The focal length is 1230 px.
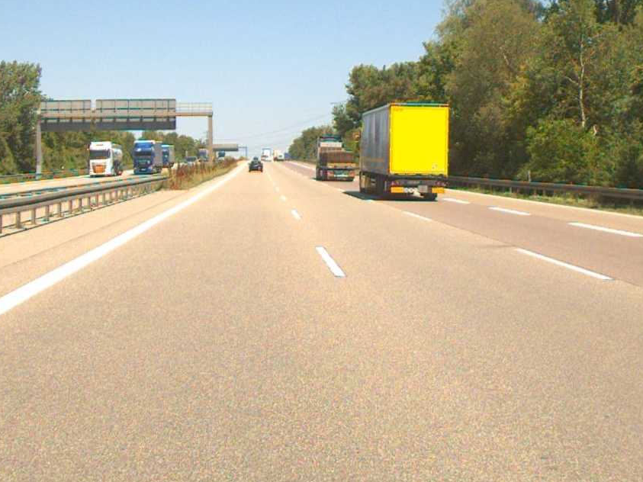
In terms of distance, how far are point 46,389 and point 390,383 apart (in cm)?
236

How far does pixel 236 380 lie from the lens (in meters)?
8.82

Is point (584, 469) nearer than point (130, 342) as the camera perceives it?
Yes

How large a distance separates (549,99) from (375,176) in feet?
39.3

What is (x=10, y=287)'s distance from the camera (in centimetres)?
1500

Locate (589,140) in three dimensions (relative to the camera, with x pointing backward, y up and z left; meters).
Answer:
(-61.91, 4.80, -13.52)

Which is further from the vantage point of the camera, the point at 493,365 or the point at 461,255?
the point at 461,255

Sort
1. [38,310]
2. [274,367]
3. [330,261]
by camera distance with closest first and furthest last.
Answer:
[274,367] < [38,310] < [330,261]

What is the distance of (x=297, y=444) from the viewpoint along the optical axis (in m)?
6.88

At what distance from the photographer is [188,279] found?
1633 centimetres

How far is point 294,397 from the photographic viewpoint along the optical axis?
8.18m

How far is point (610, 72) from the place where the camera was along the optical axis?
188 ft

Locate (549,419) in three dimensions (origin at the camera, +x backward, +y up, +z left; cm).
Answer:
(-761, -104, -139)

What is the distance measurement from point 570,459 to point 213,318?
6091mm

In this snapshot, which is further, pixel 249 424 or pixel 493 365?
pixel 493 365

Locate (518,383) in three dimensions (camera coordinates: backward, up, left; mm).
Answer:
(-8849, -959, -1400)

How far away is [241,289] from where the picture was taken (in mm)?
15187

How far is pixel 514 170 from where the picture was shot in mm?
73751

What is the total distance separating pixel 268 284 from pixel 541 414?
826cm

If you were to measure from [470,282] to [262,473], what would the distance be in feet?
34.6

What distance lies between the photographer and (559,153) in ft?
205

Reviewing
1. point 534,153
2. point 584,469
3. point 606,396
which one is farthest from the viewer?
point 534,153

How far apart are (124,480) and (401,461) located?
1.42 meters
